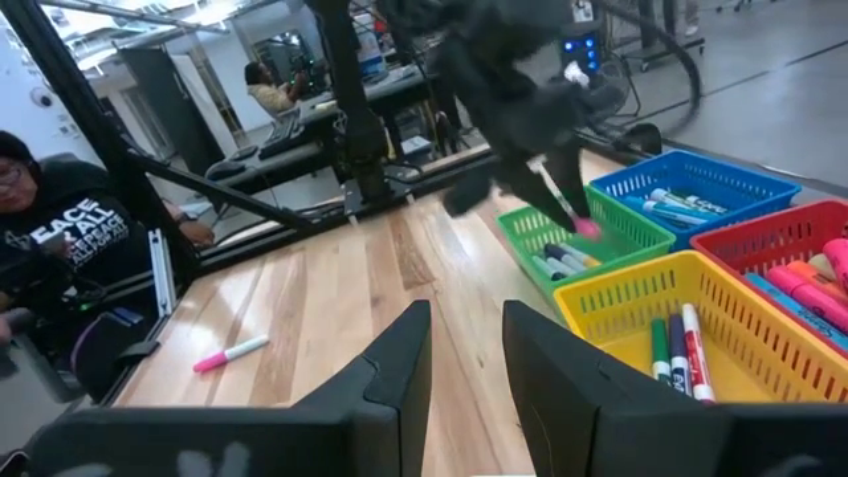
<question>Depth to the yellow tray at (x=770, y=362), please.</question>
<answer>~262 millimeters</answer>
<question>Aligning with the yellow tray. Lateral correction? Vertical correction?</question>
<answer>202 millimeters right; 107 millimeters down</answer>
